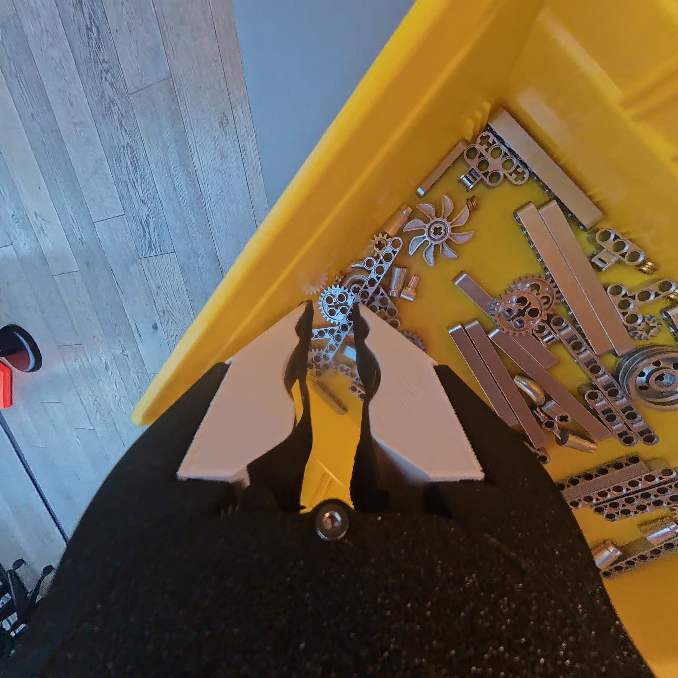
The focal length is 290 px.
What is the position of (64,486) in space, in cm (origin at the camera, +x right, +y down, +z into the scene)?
(-167.4, 90.3, 175.5)

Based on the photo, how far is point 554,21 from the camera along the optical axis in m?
0.088

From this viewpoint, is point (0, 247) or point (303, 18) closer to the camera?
point (303, 18)

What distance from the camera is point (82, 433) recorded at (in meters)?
1.518

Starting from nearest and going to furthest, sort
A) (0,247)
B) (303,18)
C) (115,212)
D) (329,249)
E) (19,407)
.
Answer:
(329,249)
(303,18)
(115,212)
(0,247)
(19,407)

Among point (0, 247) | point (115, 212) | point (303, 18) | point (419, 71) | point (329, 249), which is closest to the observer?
point (419, 71)

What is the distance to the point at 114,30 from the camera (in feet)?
2.672

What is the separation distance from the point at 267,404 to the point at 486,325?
13.6 centimetres

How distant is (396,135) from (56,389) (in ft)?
6.612

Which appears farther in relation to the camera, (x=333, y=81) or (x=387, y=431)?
(x=333, y=81)

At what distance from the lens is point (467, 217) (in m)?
0.149

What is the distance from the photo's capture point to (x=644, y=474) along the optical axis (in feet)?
0.519

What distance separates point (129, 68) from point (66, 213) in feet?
1.876

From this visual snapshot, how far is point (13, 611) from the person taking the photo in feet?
7.307

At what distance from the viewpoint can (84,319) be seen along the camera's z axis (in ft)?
4.047

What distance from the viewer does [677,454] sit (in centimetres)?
15.8

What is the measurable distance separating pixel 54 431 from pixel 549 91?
2297mm

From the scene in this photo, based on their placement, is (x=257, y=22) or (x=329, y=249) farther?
(x=257, y=22)

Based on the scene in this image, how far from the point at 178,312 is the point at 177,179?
449 millimetres

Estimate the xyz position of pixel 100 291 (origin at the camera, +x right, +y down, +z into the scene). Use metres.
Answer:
(-0.955, -0.191, 1.154)

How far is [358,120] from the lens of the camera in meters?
0.069

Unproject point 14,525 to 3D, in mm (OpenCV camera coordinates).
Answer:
(-2428, 1402, 2154)

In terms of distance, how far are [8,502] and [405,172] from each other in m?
3.316
